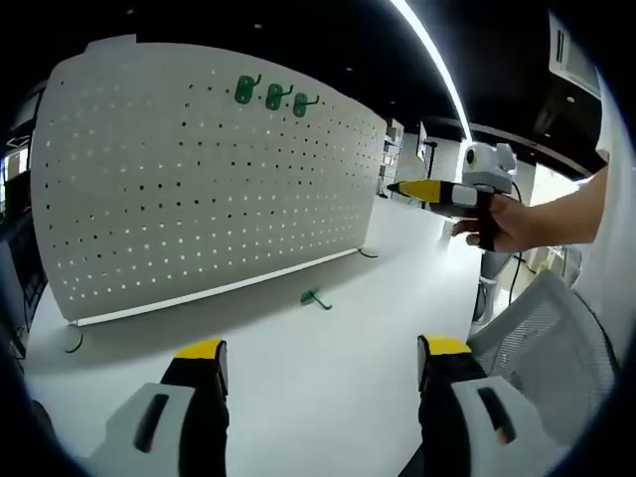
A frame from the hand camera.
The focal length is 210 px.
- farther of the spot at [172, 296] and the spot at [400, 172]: The spot at [400, 172].
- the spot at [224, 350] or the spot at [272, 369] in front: The spot at [224, 350].
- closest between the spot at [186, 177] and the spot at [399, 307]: The spot at [186, 177].
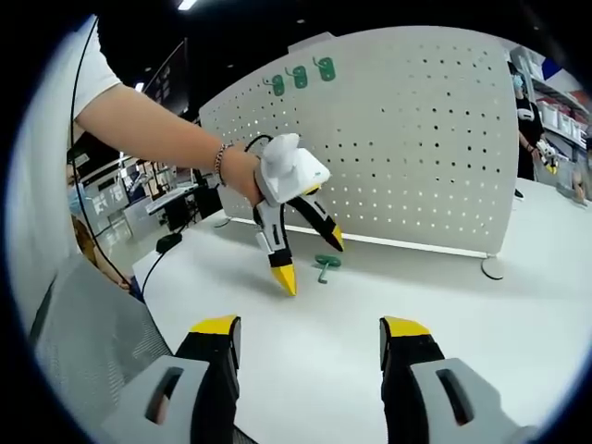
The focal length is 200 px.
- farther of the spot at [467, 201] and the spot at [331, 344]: The spot at [467, 201].
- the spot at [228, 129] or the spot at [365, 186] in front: The spot at [365, 186].
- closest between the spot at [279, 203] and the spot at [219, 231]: The spot at [279, 203].
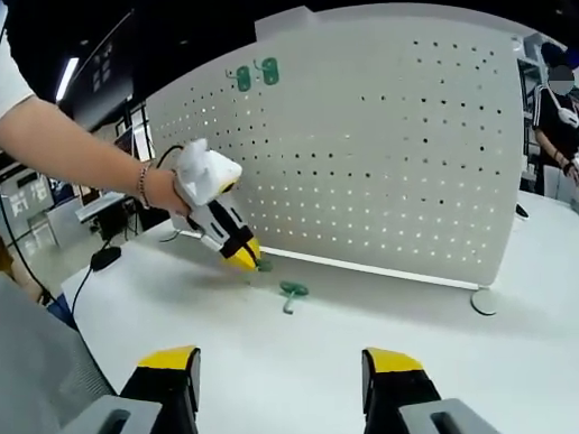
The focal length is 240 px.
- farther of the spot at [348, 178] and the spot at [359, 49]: The spot at [348, 178].
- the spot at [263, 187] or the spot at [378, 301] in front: The spot at [378, 301].
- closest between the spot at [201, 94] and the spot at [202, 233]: The spot at [202, 233].
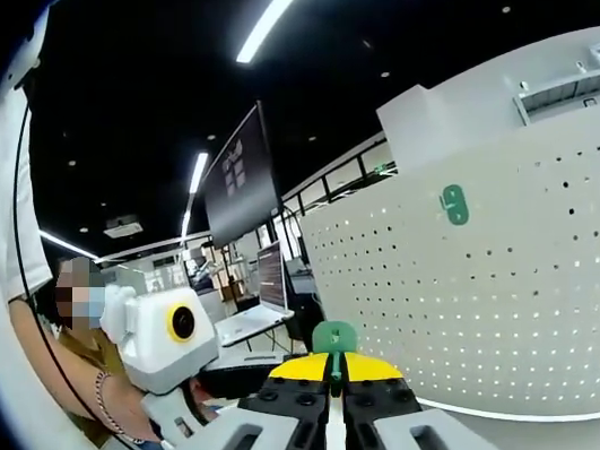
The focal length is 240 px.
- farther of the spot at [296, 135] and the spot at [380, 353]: The spot at [296, 135].
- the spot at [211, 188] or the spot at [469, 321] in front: The spot at [469, 321].
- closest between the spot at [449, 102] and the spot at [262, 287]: The spot at [262, 287].
